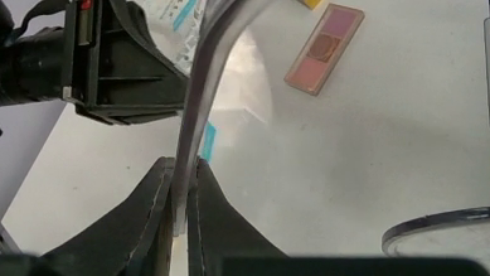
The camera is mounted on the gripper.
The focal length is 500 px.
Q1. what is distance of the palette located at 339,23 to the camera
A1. about 547 mm

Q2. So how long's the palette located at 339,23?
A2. about 104 mm

